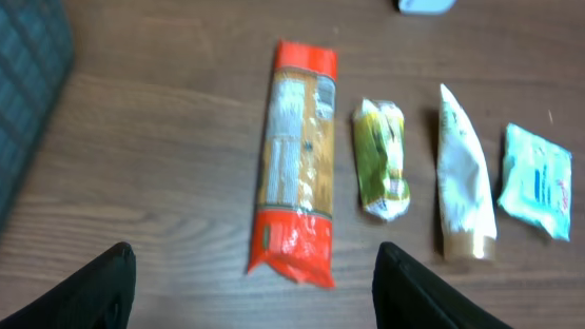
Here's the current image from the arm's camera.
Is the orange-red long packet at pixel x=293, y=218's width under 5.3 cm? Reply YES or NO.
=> NO
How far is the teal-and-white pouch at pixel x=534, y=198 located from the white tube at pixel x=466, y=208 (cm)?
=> ~10.4 cm
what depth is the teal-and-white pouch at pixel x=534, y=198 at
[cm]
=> ~39.8 cm
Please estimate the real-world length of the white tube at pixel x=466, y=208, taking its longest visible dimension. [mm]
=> ~184 mm
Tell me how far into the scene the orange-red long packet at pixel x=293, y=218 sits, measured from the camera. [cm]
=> ~34.9 cm
